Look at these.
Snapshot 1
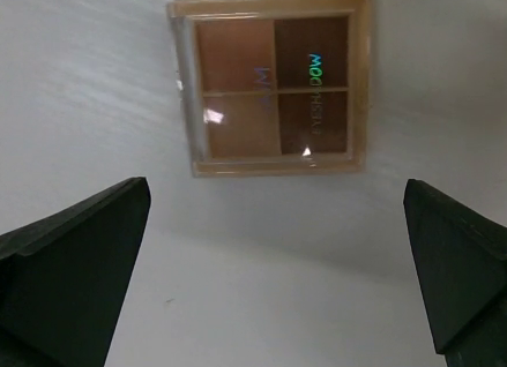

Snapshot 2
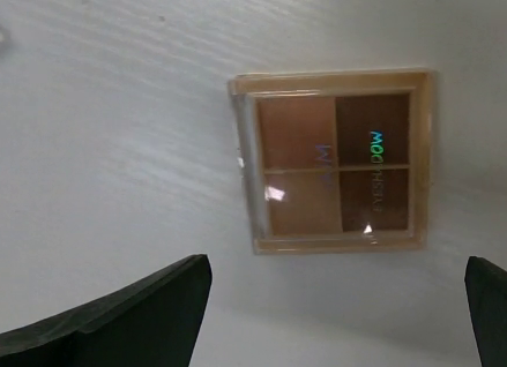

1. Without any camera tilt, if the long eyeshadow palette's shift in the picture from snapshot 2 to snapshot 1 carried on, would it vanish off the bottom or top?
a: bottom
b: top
b
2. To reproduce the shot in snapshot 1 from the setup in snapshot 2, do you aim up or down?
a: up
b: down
b
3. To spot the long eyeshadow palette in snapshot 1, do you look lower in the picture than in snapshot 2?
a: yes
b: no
b
